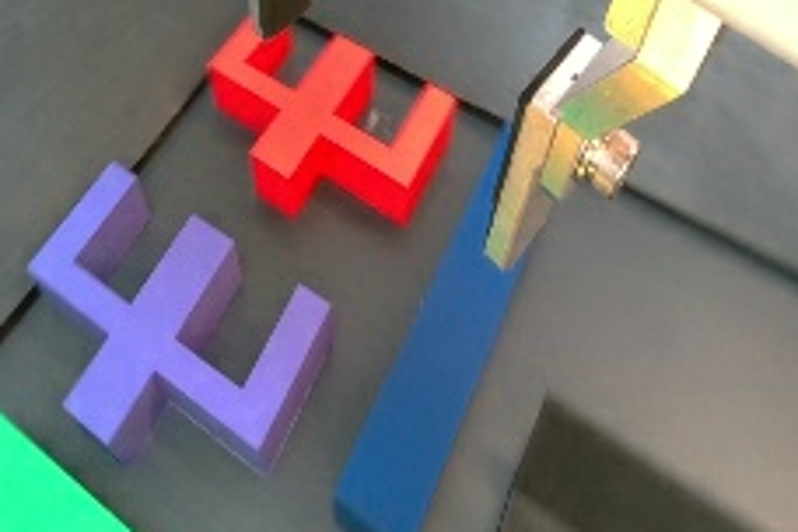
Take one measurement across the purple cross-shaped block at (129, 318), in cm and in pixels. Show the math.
True span ≈ 16.0 cm
Edge pixels: (35, 257), (292, 426)
Span in the image = √((292 − 35)² + (426 − 257)²) = 308 px
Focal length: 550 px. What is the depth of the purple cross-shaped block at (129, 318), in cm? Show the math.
Depth = focal length × true span ÷ span in the image = 550 × 16.0 ÷ 308 = 28.6 cm
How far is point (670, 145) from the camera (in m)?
0.340
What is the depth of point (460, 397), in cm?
25.7
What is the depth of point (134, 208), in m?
0.335
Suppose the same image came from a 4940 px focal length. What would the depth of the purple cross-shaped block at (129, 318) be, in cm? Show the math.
Depth = focal length × true span ÷ span in the image = 4940 × 16.0 ÷ 308 = 256.6 cm
